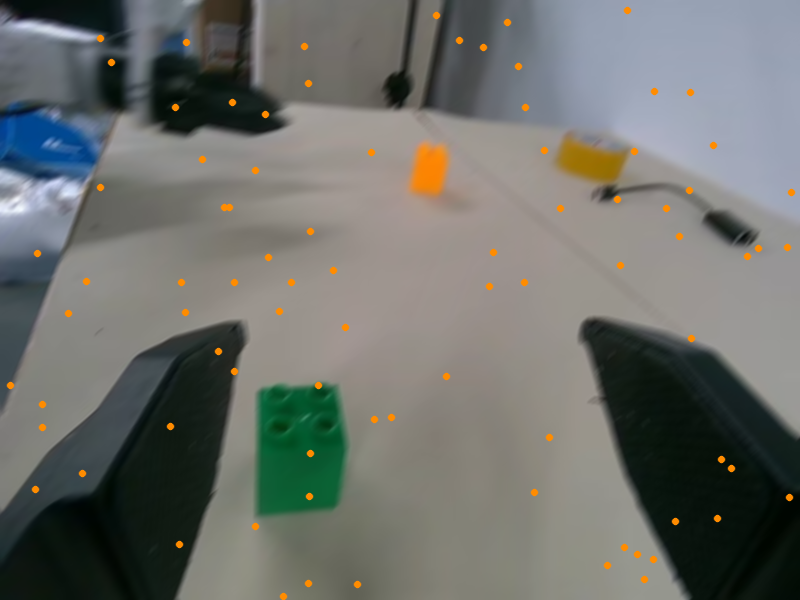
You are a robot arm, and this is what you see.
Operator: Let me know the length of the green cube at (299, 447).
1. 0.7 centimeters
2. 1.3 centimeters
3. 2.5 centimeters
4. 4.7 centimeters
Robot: 4
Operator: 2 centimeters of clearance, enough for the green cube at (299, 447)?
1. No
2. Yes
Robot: 1
